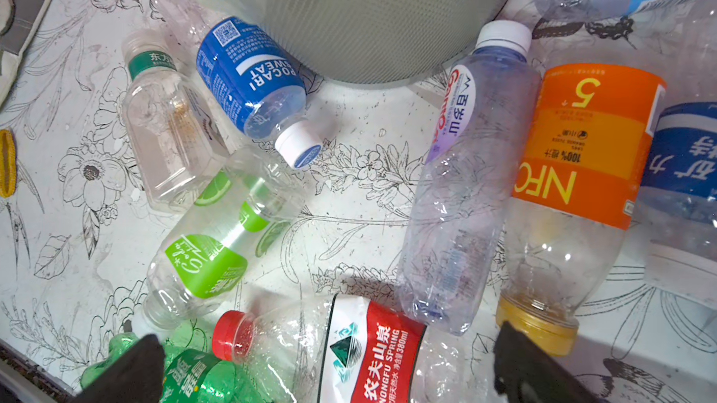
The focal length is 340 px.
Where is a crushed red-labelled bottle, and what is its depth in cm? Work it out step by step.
Pixel: (353, 366)
Edge pixels: (214, 353), (462, 391)
Apparent span = √((462 - 214)² + (391 - 353)²) = 251 px
Physical span ≈ 16.9 cm
Distance = focal length × physical span / apparent span = 340 × 16.9 / 251 = 22.9 cm
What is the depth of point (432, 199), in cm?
21.5
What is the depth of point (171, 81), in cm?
29.3
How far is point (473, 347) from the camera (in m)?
0.23
